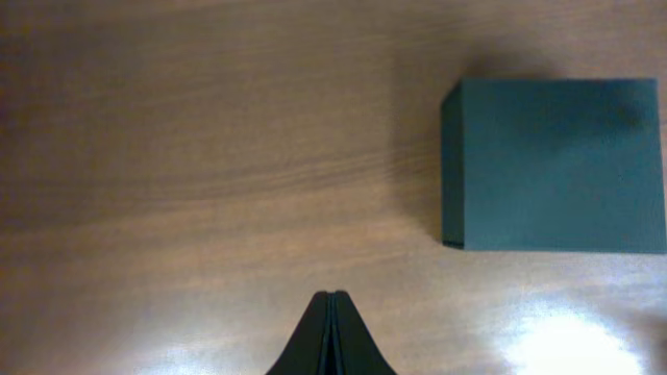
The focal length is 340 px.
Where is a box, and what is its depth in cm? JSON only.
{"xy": [552, 157], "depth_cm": 34.7}
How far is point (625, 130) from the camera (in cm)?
34.8
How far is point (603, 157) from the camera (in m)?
0.346
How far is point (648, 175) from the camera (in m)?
0.343
